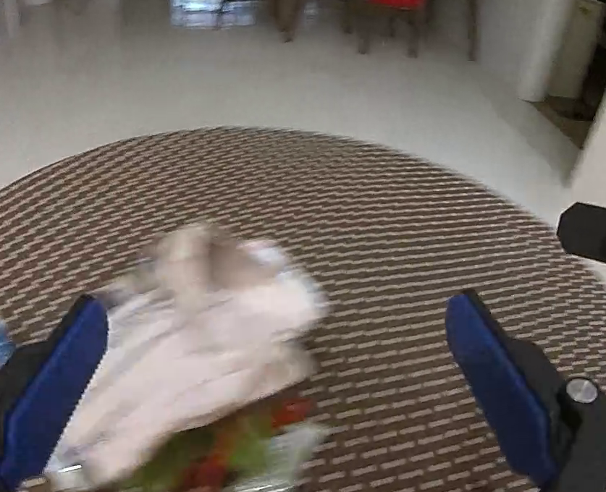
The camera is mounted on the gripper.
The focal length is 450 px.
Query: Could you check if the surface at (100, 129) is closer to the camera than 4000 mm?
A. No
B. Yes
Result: B.
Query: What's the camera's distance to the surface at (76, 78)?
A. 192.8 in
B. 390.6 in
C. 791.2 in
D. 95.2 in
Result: D.
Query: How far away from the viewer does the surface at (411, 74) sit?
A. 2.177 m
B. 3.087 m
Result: B.
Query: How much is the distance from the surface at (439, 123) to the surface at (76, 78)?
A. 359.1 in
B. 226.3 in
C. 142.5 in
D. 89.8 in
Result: D.
